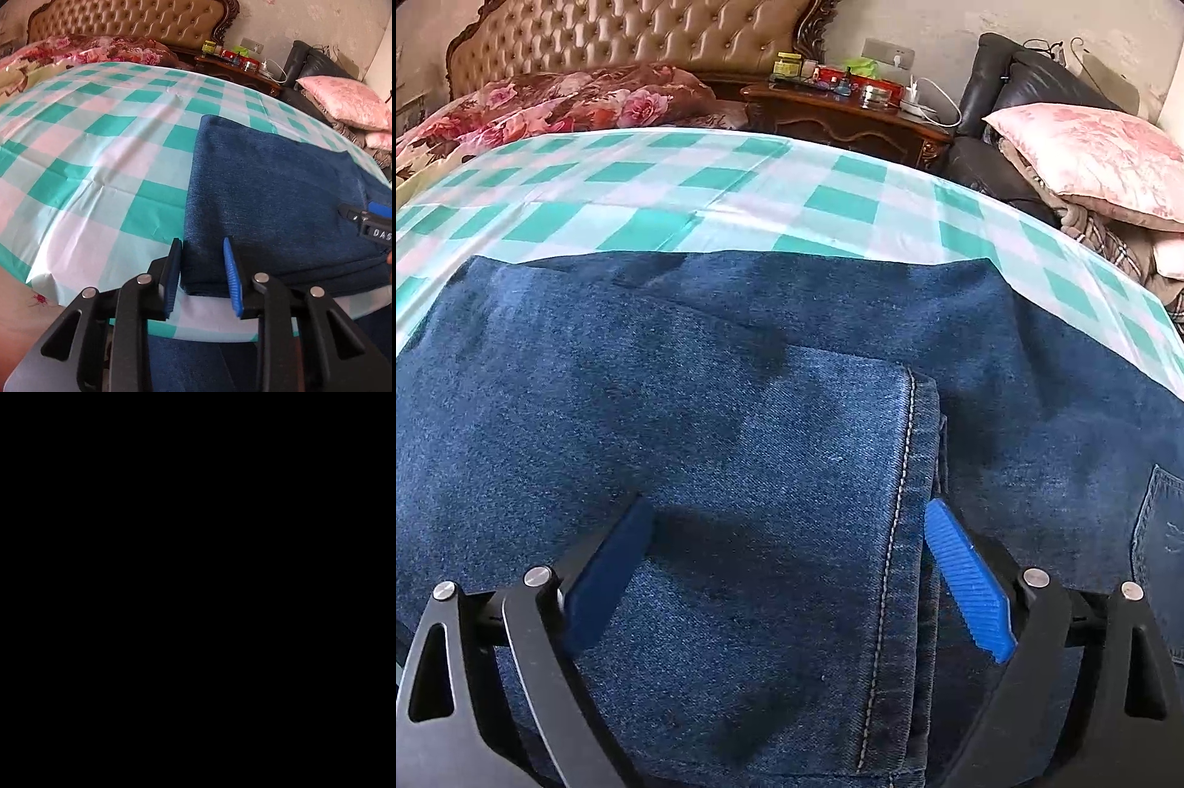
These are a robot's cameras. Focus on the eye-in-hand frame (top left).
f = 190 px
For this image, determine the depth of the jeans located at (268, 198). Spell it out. seventeen centimetres
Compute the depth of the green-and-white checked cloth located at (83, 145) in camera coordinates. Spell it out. eighteen centimetres
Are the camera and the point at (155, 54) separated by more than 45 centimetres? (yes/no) yes
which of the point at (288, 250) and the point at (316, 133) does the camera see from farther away the point at (316, 133)
